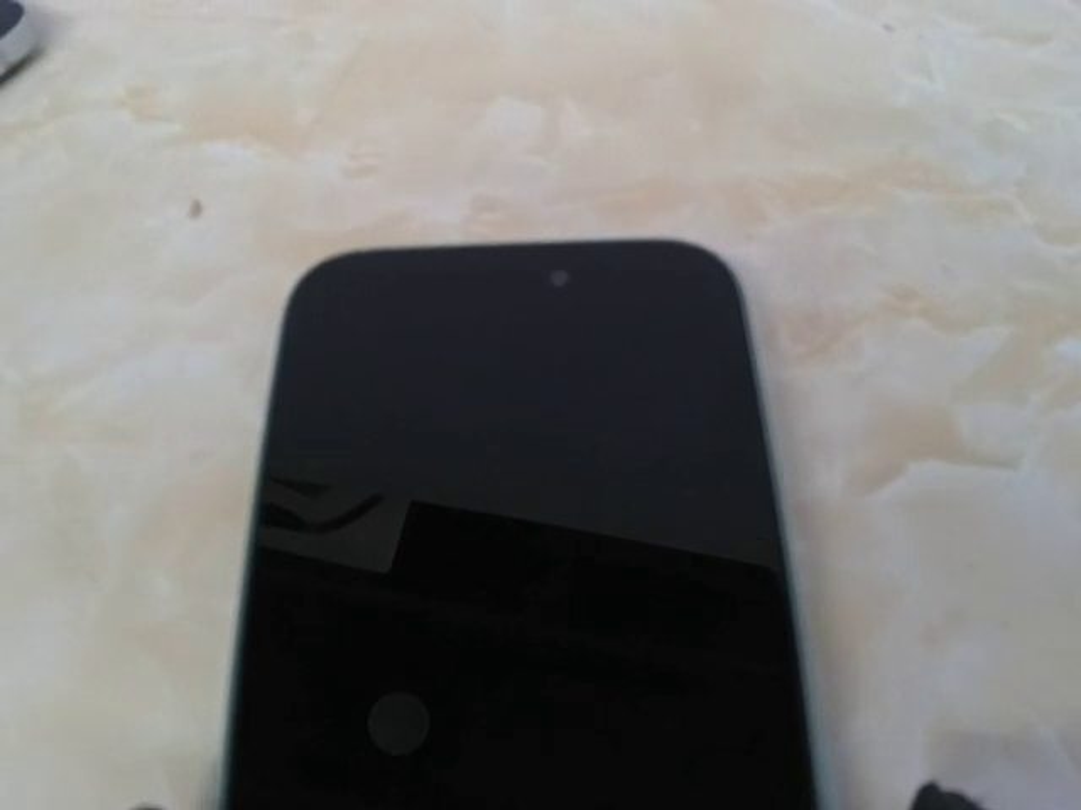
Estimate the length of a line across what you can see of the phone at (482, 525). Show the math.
Actual size ~ 7.2 cm
Opposite edges: (254, 525), (779, 525)
Apparent size = 779 - 254 = 525 px
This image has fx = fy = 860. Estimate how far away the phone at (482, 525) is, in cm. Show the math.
Distance = focal length * actual size / apparent size = 860 * 7.2 / 525 = 11.8 cm
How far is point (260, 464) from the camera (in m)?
0.122
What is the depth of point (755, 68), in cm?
17.7
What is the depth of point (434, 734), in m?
0.101
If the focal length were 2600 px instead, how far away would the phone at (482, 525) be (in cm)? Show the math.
Distance = focal length * actual size / apparent size = 2600 * 7.2 / 525 = 35.7 cm
